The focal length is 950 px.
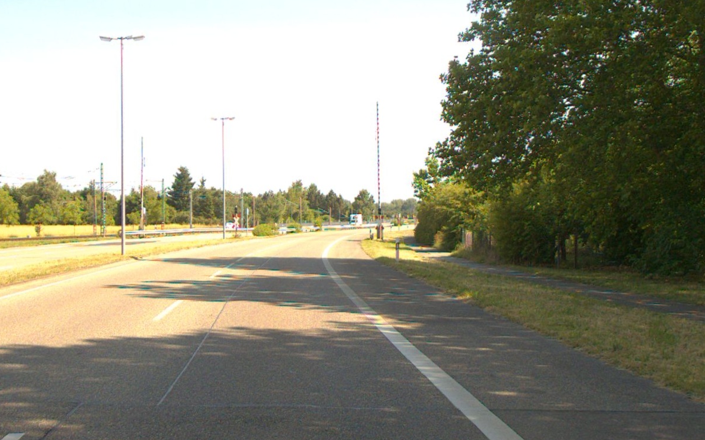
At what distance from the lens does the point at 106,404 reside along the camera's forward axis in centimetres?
788

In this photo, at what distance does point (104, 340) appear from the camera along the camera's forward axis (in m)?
12.2

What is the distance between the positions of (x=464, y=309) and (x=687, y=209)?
1612 cm

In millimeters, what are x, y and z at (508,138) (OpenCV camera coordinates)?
(5319, -2664, 33061)

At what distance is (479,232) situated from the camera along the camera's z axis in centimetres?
5542

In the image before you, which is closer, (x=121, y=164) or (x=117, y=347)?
(x=117, y=347)

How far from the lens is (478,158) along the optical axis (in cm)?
3426

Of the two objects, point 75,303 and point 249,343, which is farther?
point 75,303

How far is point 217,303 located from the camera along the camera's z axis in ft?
60.2

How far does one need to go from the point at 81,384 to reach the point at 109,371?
766mm

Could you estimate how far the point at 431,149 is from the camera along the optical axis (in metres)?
35.9

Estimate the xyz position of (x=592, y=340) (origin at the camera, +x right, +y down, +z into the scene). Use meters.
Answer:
(3.04, 1.46, 12.33)

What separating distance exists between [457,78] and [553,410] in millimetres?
27355

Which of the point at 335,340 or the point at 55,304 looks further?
the point at 55,304

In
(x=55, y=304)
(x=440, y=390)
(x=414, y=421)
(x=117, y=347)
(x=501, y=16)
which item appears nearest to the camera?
(x=414, y=421)

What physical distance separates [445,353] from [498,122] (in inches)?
887

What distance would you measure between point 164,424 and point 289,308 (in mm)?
10060

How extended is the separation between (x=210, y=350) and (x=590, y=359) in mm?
4465

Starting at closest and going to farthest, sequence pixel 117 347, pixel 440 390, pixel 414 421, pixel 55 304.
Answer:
1. pixel 414 421
2. pixel 440 390
3. pixel 117 347
4. pixel 55 304

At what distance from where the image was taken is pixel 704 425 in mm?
7587

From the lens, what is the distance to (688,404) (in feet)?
27.9

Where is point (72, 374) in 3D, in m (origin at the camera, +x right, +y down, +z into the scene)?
(-2.80, 1.47, 9.37)

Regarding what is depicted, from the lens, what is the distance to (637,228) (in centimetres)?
4010
